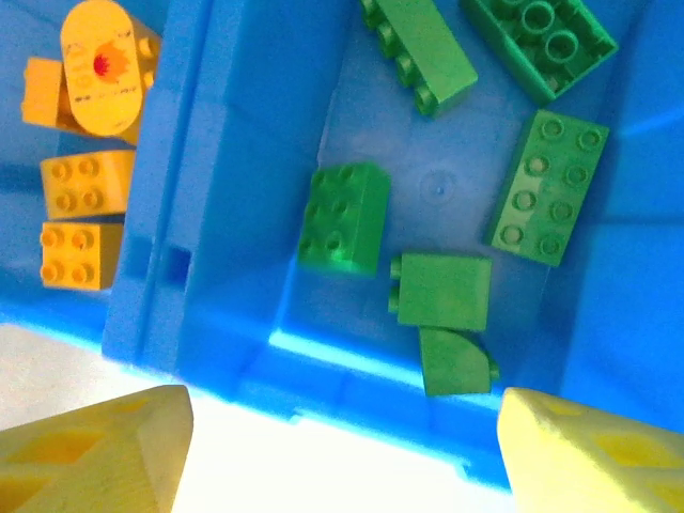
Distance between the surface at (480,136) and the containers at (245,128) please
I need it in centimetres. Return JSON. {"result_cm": 12.7}
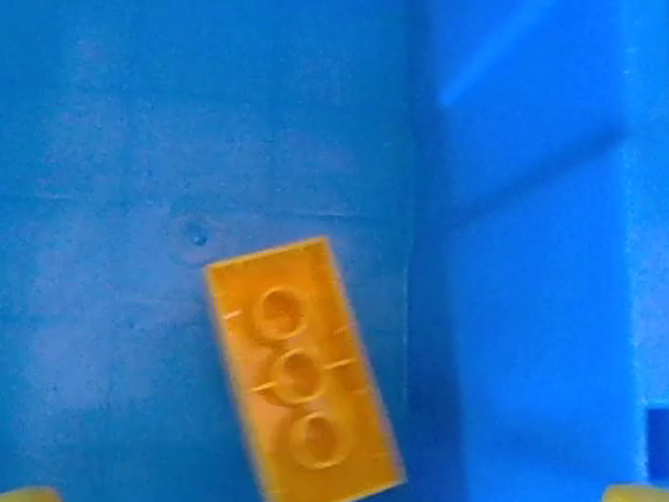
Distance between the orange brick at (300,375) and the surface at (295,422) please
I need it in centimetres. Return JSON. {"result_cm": 1.2}
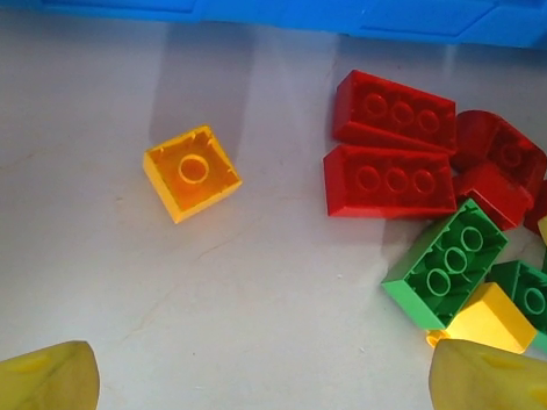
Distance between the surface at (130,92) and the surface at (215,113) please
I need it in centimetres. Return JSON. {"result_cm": 4.2}
